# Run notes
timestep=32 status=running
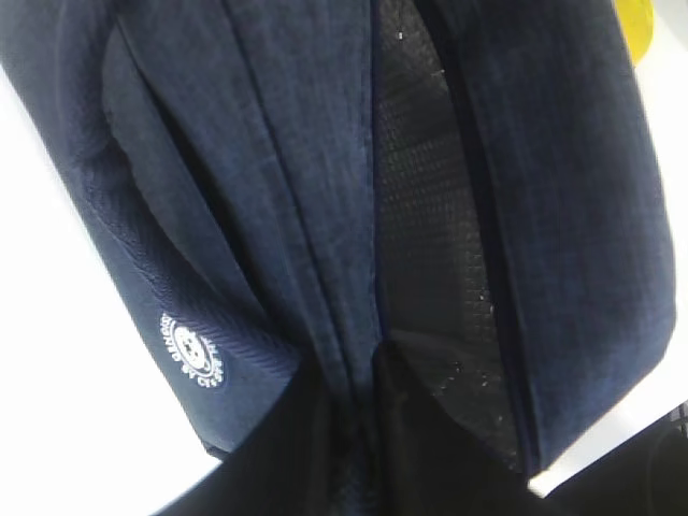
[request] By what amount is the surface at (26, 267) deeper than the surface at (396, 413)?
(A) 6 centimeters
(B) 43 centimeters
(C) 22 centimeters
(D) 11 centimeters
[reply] C
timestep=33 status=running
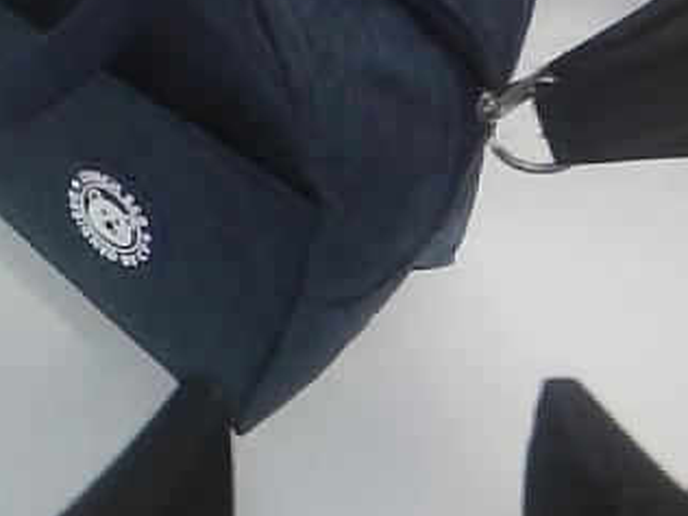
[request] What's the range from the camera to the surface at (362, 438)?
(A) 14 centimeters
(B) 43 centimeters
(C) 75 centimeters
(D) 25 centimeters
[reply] B
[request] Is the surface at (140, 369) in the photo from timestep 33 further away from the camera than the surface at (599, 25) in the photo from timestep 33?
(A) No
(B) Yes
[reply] A
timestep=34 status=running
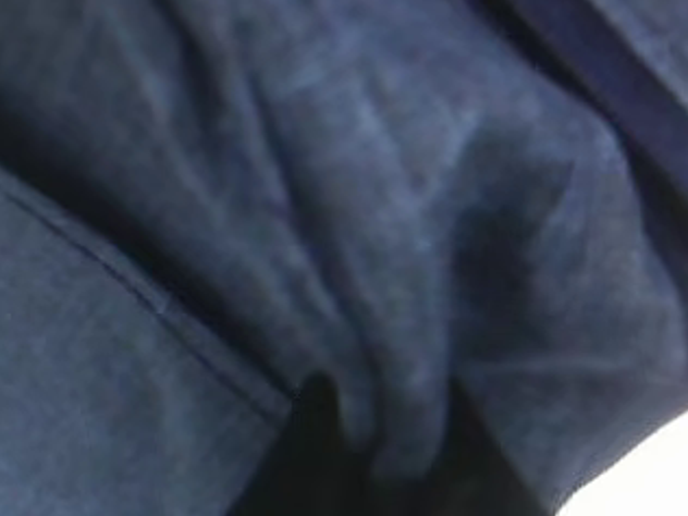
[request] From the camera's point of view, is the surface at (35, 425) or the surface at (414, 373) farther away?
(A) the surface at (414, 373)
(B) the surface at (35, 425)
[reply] B
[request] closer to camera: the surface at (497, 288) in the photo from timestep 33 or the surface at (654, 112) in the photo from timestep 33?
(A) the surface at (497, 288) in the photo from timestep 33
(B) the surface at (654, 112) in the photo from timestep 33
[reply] B
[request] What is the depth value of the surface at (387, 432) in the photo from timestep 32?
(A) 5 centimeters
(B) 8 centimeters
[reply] B
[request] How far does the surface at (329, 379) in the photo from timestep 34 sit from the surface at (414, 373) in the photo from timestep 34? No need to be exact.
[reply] 1 centimeter
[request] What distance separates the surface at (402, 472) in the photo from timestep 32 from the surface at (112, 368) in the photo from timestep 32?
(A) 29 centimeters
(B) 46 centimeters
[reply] A
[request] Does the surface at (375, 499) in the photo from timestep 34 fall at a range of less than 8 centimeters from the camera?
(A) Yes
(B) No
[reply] B
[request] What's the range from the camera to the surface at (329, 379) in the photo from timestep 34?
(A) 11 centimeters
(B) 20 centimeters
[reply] A
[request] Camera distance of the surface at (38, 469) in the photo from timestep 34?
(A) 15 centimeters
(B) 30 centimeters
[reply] A
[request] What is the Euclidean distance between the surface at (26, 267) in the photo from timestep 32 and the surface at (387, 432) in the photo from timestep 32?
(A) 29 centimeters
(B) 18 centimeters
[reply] A
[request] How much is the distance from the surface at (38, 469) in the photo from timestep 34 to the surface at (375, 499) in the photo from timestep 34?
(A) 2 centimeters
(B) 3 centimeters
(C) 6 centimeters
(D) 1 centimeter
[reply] C
